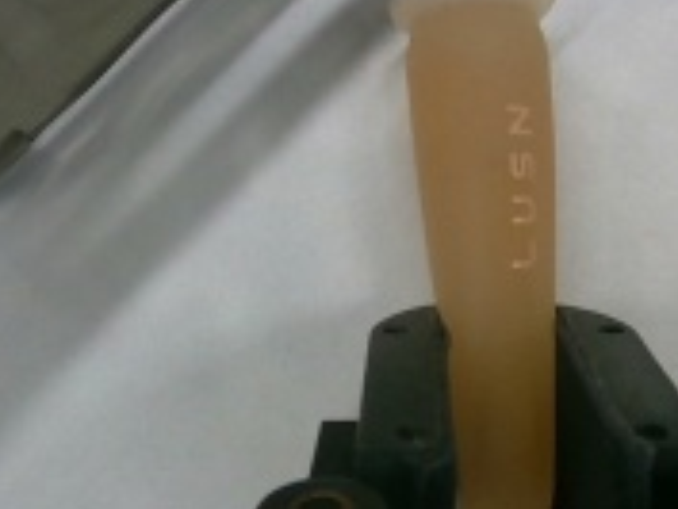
Q: The spoon at (484, 220) is less than 4 cm from camera, true?
A: no
Q: Where along the depth axis is the spot at pixel (358, 235), counting from the camera?
A: Somewhere near 11.3 cm.
Q: What's the straight distance from the spot at pixel (358, 235) over to the spoon at (484, 220)?
A: It comes to 3.1 cm.
Q: Between the spot at pixel (40, 277) and the spot at pixel (676, 472), which is further from where the shot was taken?
A: The more distant is the spot at pixel (40, 277).
Q: How long would a straight line from the spot at pixel (358, 338) to the spot at pixel (135, 78) be?
A: ~4.7 cm
Q: Depth of the spot at pixel (358, 338) from the viewer?
A: I'd estimate 11.0 cm.
Q: camera to the spot at pixel (135, 78) distance pls
A: I'd say 11.8 cm.
Q: Quick sanity check: the spot at pixel (67, 246) more than 7 cm out from the camera?
A: yes
